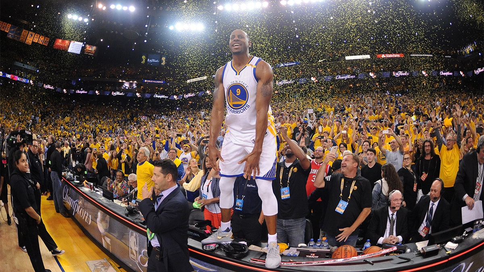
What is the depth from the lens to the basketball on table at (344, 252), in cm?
324.2
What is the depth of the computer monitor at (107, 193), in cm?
578.9
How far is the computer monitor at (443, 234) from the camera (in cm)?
324.6
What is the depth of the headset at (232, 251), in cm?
315.2
